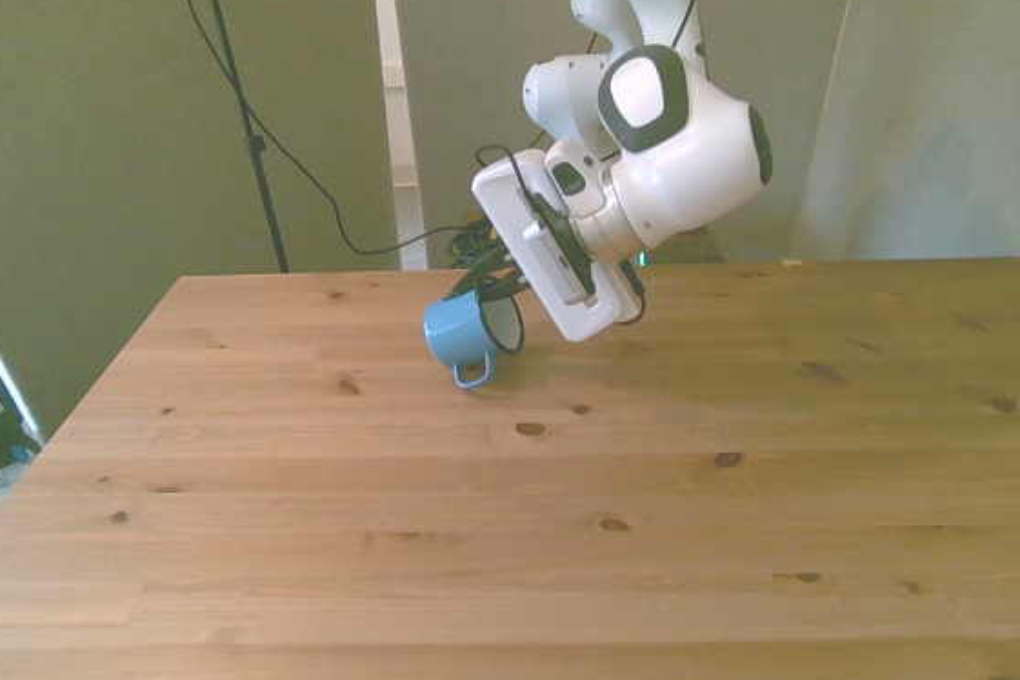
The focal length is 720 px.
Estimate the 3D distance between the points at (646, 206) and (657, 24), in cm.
25.9
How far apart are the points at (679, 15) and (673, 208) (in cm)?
26.3
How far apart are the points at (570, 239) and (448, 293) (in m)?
0.153
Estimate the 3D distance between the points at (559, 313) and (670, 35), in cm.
32.2
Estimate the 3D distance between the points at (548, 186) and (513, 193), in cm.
3.8
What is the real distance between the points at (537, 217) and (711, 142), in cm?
17.3
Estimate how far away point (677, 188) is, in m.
0.613
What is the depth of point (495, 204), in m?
0.688
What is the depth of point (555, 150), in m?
0.647
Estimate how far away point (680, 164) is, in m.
0.610
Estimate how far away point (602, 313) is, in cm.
71.2
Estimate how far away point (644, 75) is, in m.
0.632
